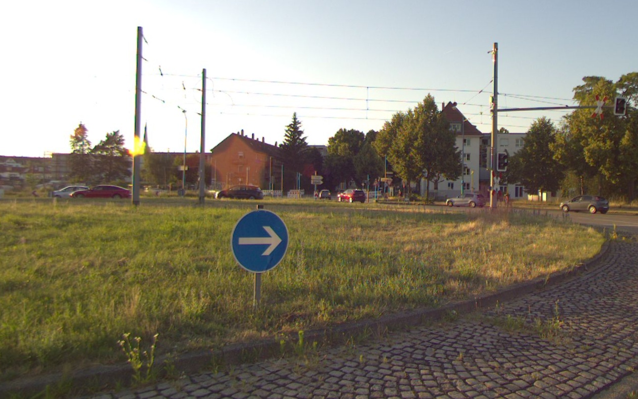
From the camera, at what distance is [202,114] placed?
3404 cm

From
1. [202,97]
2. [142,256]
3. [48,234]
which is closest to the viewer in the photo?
[142,256]

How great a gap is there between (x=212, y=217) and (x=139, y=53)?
15292 mm

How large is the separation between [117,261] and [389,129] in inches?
2449

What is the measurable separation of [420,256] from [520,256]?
1760 mm

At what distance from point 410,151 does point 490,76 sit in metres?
31.3

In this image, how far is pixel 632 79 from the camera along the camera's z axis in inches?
1789

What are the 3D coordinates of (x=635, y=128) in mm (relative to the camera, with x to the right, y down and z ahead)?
(28131, -6079, 40936)

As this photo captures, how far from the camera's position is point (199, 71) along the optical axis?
3391 cm

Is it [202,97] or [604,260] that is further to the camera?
[202,97]

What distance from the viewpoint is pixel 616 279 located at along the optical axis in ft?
22.9

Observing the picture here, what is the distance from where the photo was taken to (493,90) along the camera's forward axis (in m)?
24.6

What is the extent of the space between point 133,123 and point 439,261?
68.8 ft

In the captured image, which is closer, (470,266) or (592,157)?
(470,266)

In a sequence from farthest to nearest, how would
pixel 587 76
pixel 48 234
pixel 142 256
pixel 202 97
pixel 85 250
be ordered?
pixel 587 76
pixel 202 97
pixel 48 234
pixel 85 250
pixel 142 256

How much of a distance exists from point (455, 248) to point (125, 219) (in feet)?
26.9

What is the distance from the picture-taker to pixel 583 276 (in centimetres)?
720

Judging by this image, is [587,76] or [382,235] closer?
[382,235]

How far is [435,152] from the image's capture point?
178ft

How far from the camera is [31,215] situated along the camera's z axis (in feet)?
42.3

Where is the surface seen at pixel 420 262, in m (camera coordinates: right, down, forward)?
(1.53, 0.90, 7.34)

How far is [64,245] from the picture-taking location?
8.14 meters

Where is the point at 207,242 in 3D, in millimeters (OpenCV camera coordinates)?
(-1884, 691, 8865)
